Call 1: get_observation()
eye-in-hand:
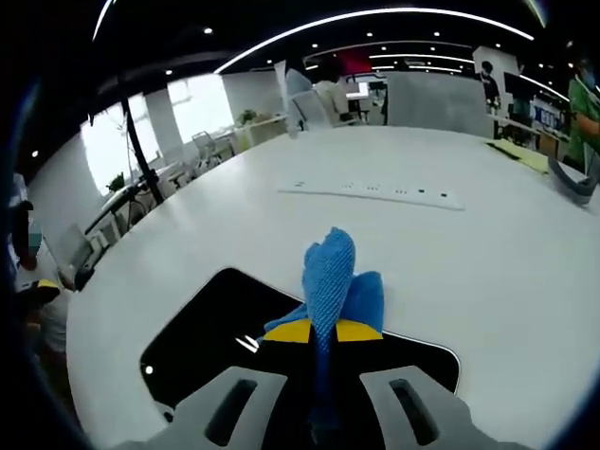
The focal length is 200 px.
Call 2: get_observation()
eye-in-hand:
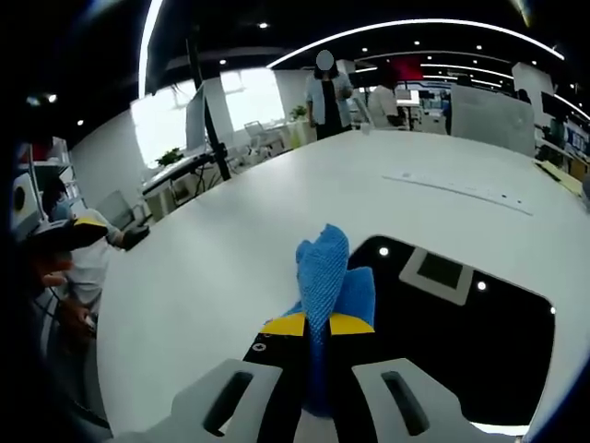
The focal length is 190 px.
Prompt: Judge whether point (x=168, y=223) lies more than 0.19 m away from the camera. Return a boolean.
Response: true

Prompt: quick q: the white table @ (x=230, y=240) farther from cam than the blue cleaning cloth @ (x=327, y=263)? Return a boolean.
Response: true

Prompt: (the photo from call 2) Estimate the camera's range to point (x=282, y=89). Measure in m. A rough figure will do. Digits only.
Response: 4.3

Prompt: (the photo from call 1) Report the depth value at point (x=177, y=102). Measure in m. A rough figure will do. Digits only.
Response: 3.3

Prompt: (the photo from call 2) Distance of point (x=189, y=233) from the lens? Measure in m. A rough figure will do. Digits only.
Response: 0.3

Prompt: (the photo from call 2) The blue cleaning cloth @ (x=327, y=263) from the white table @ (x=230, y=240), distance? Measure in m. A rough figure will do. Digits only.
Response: 0.2

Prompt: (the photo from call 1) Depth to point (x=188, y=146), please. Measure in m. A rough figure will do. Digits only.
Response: 3.8

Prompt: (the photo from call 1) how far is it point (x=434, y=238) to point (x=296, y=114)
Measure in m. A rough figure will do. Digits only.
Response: 1.9

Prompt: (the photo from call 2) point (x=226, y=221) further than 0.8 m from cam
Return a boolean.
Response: false

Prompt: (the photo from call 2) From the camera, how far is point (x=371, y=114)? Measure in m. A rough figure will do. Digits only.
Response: 1.5

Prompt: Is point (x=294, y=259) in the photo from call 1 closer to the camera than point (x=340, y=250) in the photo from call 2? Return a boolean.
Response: false

